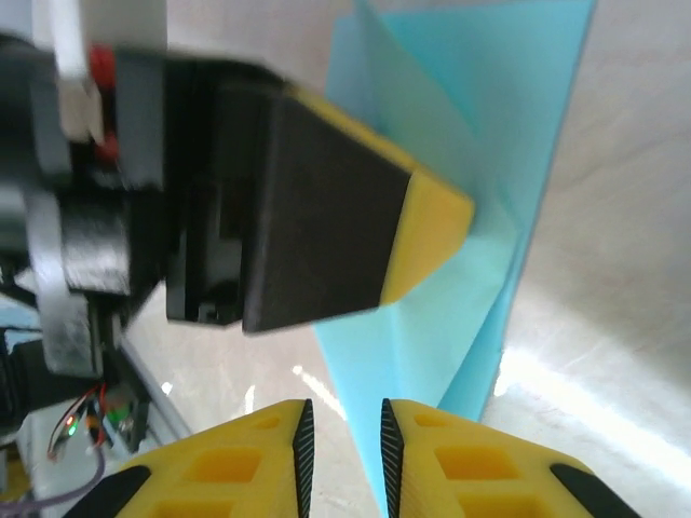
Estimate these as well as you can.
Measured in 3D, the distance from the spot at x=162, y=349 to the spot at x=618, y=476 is 0.29 m.
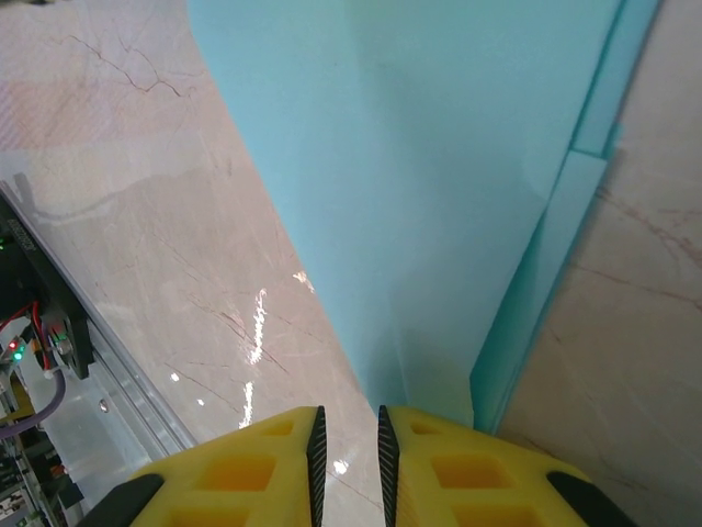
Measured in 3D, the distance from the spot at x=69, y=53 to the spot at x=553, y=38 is 0.18 m.
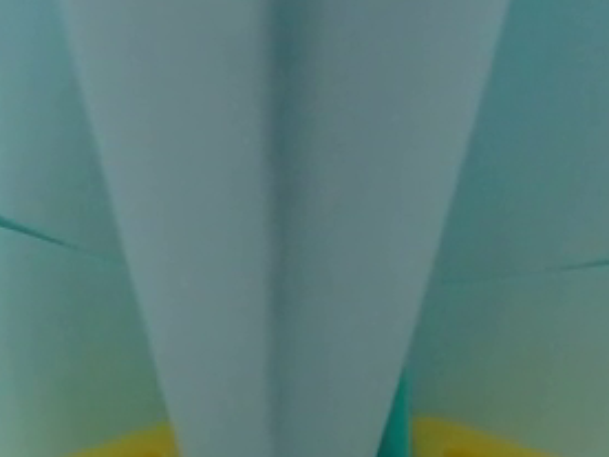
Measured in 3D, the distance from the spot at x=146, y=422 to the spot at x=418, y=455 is 0.03 m.
